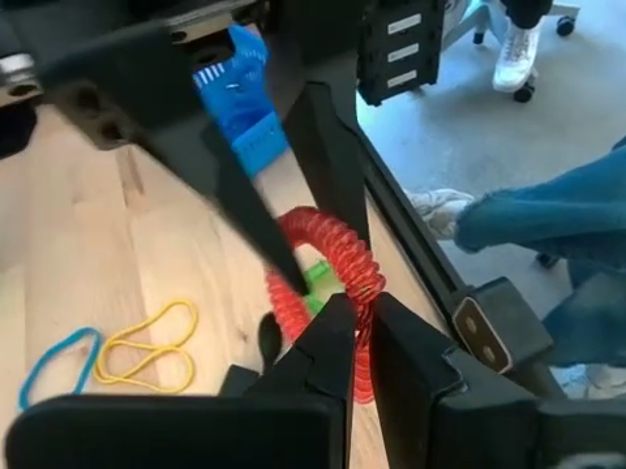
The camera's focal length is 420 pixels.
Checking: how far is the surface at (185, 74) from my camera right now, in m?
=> 0.10 m or so.
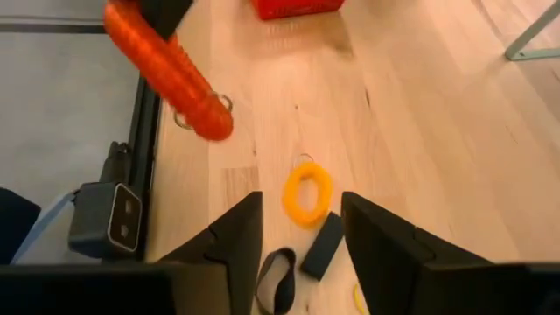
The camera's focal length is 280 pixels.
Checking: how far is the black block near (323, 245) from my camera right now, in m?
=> 0.24 m or so.
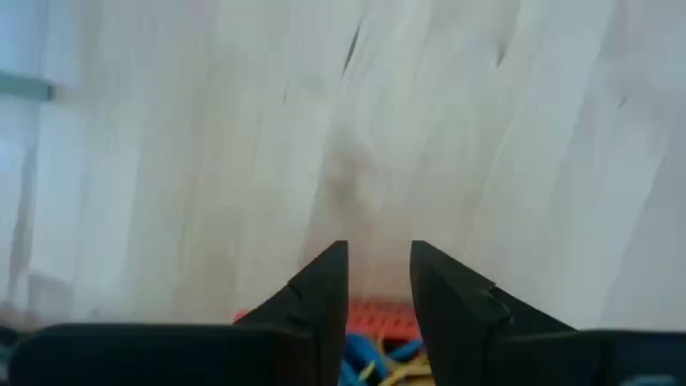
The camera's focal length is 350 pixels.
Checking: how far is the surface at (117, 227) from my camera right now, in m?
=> 0.27 m or so.
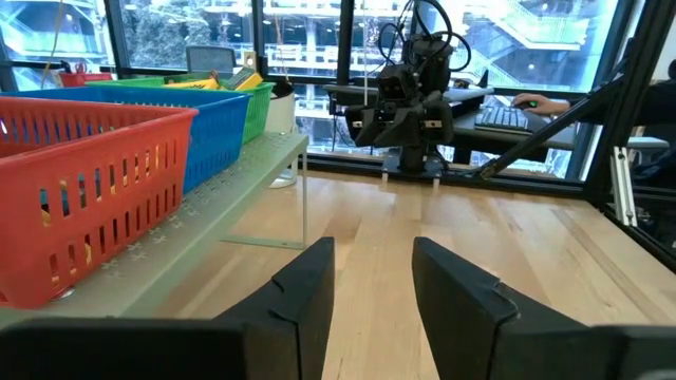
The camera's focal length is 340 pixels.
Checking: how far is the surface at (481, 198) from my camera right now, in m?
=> 0.64 m or so.
